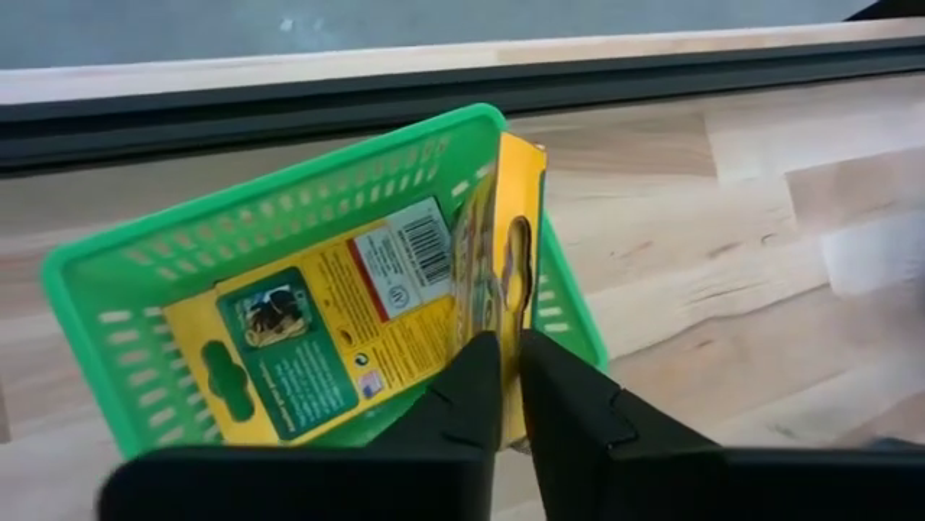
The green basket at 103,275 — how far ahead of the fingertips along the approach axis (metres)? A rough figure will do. 0.03
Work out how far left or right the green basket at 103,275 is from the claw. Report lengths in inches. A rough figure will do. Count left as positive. +5
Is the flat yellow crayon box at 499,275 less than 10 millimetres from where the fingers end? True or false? False.
